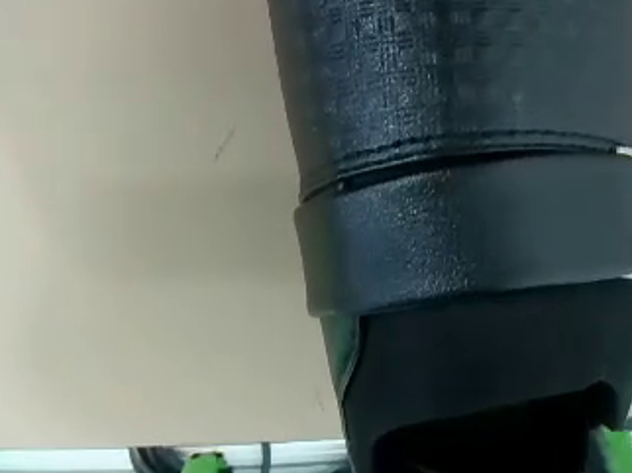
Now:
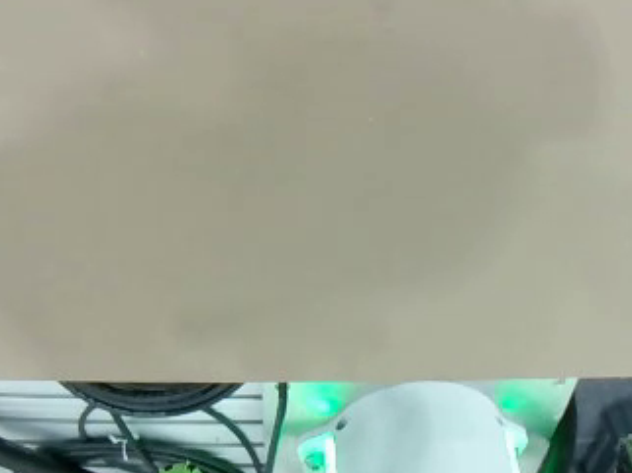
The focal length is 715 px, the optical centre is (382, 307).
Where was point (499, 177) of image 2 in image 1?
out of view
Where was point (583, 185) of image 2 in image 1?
out of view
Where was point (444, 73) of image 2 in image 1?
out of view
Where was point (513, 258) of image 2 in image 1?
out of view
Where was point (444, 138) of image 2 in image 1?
out of view
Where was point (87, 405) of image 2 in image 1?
hidden
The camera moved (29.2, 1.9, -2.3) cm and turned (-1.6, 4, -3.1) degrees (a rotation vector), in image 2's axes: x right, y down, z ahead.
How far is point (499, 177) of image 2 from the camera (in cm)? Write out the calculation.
In image 1: out of view, so can't triangulate
Depth ≈ 23.6 cm
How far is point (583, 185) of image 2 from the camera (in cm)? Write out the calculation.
In image 1: out of view, so can't triangulate
Depth ≈ 23.7 cm
